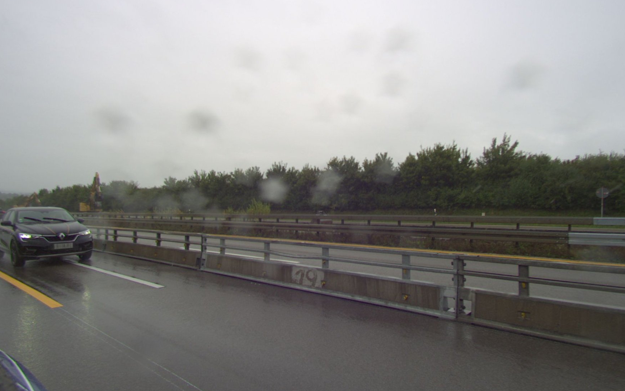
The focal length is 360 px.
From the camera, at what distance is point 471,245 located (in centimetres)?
1189

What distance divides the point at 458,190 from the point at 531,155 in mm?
7430

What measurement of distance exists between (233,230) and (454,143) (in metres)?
28.8

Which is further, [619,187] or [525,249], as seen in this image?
[619,187]

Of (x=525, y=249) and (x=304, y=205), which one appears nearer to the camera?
(x=525, y=249)

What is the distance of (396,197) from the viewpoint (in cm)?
4238

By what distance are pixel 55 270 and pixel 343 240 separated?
992cm

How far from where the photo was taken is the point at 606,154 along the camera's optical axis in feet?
105

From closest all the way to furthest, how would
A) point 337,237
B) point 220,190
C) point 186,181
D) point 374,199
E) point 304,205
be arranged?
1. point 337,237
2. point 374,199
3. point 304,205
4. point 220,190
5. point 186,181

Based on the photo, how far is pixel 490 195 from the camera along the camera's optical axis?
34998mm

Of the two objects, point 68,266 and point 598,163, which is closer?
point 68,266

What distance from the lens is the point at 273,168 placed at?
55.6 metres

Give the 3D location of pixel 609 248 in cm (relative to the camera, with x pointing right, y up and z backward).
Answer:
(846, -148, -1030)

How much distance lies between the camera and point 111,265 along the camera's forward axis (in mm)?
9619

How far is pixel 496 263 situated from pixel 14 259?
12.9m

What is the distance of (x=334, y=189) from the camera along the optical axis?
151 feet

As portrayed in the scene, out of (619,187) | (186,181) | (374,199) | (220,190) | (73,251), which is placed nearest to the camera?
(73,251)

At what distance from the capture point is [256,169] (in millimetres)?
59295

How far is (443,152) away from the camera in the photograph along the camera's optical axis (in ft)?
128

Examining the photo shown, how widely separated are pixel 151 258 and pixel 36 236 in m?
3.15

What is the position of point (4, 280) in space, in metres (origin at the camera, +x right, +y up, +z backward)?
(-6.87, -1.83, -7.86)

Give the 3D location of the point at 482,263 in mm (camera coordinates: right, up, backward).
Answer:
(4420, -1729, -9374)

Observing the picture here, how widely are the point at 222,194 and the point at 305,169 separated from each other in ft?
60.5
